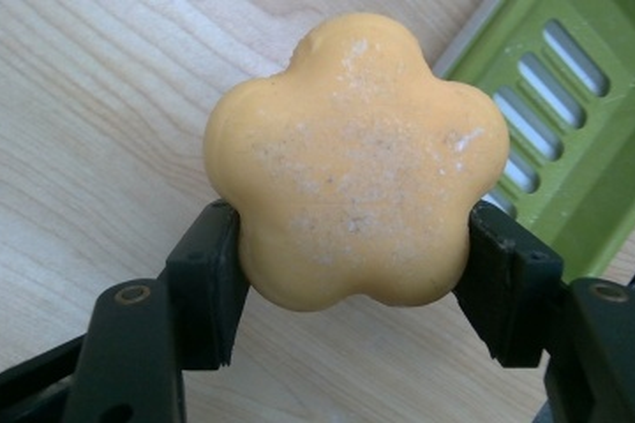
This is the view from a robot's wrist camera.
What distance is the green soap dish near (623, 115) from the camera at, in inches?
The distance from the camera to the green soap dish near (623, 115) is 6.6 inches.

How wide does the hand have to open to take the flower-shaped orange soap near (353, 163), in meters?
The width across the flower-shaped orange soap near (353, 163) works out to 0.060 meters.

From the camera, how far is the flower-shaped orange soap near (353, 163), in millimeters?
From where the picture was taken, the flower-shaped orange soap near (353, 163) is about 71 millimeters away.

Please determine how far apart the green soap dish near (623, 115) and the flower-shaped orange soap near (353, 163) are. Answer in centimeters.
In the real scene, the green soap dish near (623, 115) and the flower-shaped orange soap near (353, 163) are separated by 16.2 centimeters, point to point.

